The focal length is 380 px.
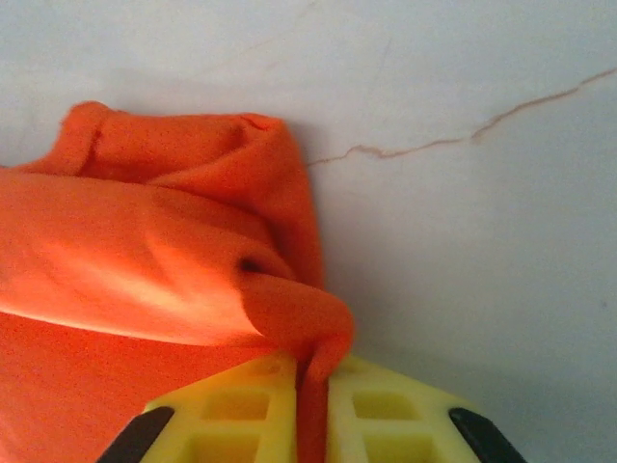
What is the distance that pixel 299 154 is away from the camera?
9.4cm

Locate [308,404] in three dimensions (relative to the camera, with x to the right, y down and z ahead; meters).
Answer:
(0.000, 0.035, 0.076)

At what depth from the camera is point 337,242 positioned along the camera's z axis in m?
0.094

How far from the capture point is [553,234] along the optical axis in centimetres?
7.1

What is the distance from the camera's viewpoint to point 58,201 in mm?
92

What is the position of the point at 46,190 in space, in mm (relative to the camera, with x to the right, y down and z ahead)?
(-66, -10, 95)

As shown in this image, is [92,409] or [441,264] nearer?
[441,264]

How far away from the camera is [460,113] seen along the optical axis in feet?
0.249

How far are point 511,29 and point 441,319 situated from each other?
60 millimetres

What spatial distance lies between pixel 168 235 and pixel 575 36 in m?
0.086

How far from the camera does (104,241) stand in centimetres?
8.6

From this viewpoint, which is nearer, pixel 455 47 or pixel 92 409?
pixel 455 47

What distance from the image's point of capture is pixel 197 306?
8.3 centimetres

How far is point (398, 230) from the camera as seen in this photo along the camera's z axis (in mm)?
86

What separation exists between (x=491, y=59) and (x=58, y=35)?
146mm

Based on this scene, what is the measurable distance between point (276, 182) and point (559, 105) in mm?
59

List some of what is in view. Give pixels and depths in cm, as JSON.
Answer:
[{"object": "cloth", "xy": [145, 241], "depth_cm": 8.4}]
